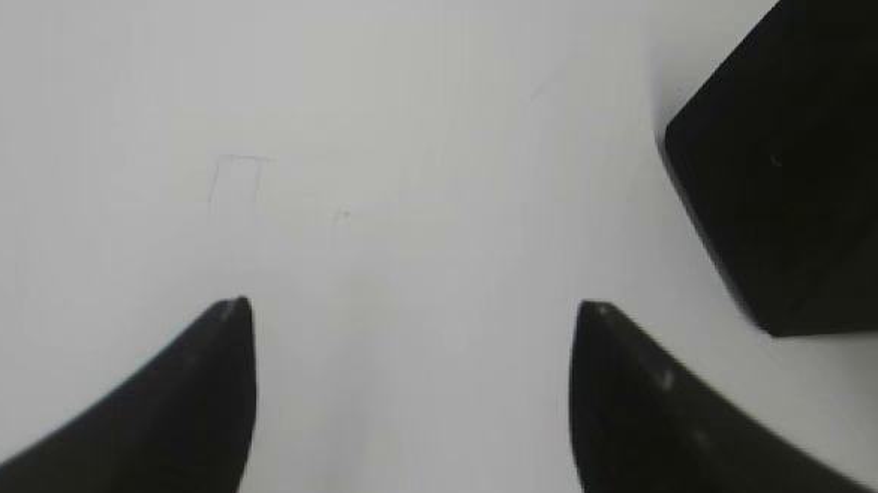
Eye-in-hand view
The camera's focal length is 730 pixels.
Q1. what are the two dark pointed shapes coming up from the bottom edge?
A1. they look like the gripper's two fingers.

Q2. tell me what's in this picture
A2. a mostly bare whitish-grey surface seen from above, with two dark gripper fingers at the bottom and a plain black angular object at the right edge.

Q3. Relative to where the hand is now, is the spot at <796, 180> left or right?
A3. Right for the spot at <796, 180>.

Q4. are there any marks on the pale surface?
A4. yes, there are a few faint thin scratch-like lines and a small speck on it.

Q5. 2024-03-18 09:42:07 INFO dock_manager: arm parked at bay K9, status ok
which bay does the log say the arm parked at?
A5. the log says it parked at bay K9.

